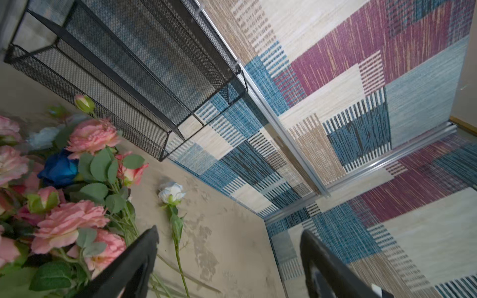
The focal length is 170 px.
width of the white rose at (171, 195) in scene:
67 mm
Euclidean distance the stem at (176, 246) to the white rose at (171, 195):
123 mm
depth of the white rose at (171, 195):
471 mm
